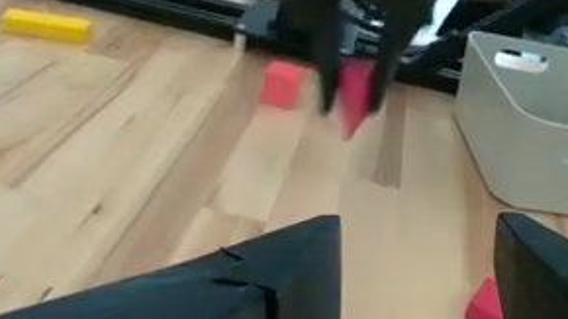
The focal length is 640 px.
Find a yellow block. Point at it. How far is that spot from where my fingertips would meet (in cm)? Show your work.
Where the fingertips would meet: pixel (419, 244), depth ≈ 11.0 cm
Yellow block: pixel (26, 22), depth ≈ 59.3 cm
Ahead = object depth − fingertip depth = 59.3 − 11.0 = 48.3 cm
Right of the fingertips ≈ -32.4 cm
Down from the fingertips ≈ -12.3 cm
Distance = √(ahead² + right² + down²) = √(48.3² + (-32.4)² + (-12.3)²) = 59.4 cm
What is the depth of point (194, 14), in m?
0.70
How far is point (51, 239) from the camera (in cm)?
36.9
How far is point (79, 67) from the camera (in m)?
0.56
